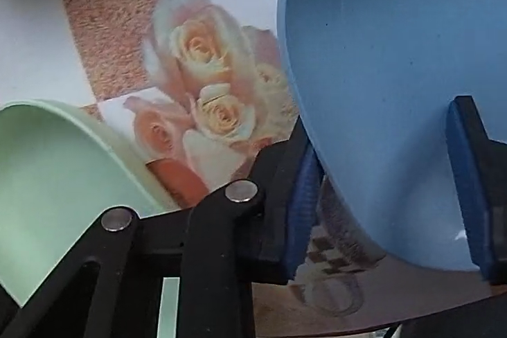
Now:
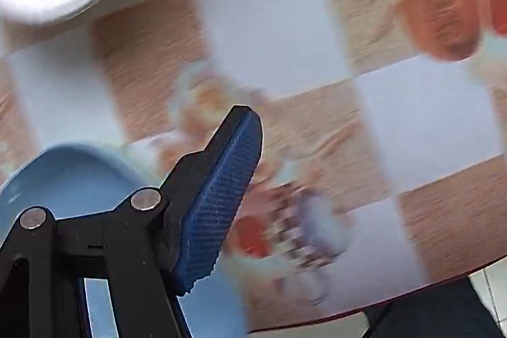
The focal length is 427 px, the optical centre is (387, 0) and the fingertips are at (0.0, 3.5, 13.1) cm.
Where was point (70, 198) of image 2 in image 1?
[38, 174]
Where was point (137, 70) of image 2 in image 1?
[103, 4]
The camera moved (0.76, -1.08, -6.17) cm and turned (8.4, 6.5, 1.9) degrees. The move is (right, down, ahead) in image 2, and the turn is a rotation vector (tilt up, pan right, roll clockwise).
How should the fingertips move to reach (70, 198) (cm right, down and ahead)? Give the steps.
In image 1: (38, 174)
Lens distortion: too large to triangulate
Depth by eye ~ 14.9 cm
Right of the camera ~ -15.5 cm
Down from the camera ~ 9.7 cm
From the fingertips = (right, down, depth) - fingertips = (-15.5, 9.7, 14.9) - (0.0, 3.5, 13.1) = (-15.5, 6.2, 1.8) cm
Would the fingertips close on that exact spot? no
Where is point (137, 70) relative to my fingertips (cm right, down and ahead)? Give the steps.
In image 1: (103, 4)
Lens distortion: large, but it mostly cancels out here
With the camera's turn undone = (103, 4) rotated by (-8.4, -6.5, -1.9) degrees = (23, 82)
Shift in x = 23 - 137 = -114 px
Pixels from centre = 23 - 387 = -364 px
Depth = (focal length * move right - pixels from centre * move ahead) / shift = (427 * 0.76 - (-364) * (-6.17)) / (-114) = (324.52 - 2245.88) / (-114) = -1921.36 / (-114) = 16.9 cm
Right of the camera ~ -11.5 cm
Down from the camera ~ 3.2 cm
From the fingertips = (right, down, depth) - fingertips = (-11.5, 3.2, 16.9) - (0.0, 3.5, 13.1) = (-11.5, -0.3, 3.8) cm
Would the fingertips close on that exact spot? no
